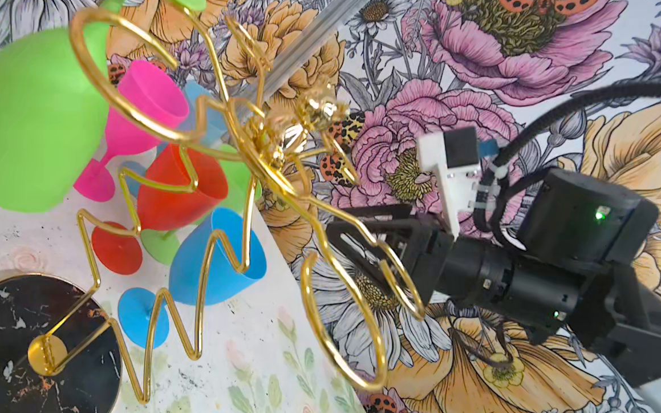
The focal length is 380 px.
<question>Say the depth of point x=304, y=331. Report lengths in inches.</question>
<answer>29.7</answer>
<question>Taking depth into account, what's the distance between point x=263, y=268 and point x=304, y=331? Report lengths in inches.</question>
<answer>15.0</answer>
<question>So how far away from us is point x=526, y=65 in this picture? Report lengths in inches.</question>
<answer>31.7</answer>
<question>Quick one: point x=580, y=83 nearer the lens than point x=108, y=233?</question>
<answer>No.</answer>
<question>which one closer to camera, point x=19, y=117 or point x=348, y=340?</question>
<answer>point x=19, y=117</answer>
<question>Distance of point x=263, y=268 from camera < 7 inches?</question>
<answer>No.</answer>
